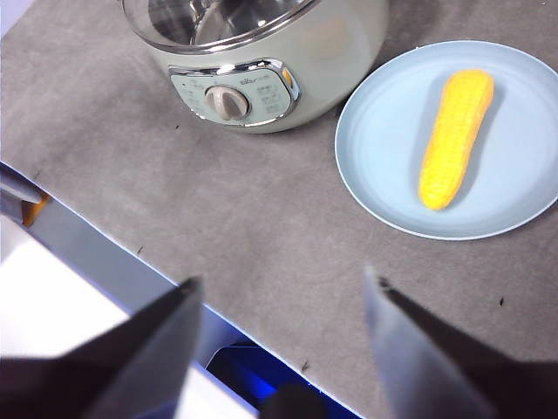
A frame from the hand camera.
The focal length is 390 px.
Which way should the camera pan to push the corn further from the centre of the view, right or left? -> Left
To push the lid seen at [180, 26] off the farther of the photo's left and right edges, which side of it do I poke, right or left? -> Left
Suppose the picture is reflected across a vertical line. Would the lid then sit to the right or left of the corn? -> Right
